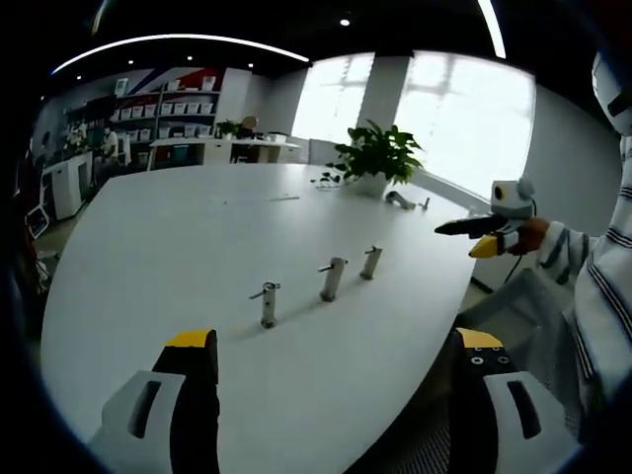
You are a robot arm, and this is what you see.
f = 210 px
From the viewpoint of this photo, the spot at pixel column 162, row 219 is 0.372 m away.
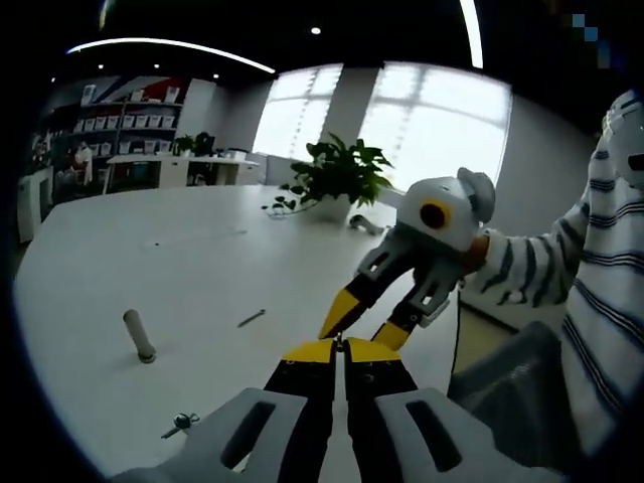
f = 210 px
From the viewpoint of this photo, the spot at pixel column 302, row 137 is 3.055 m away.
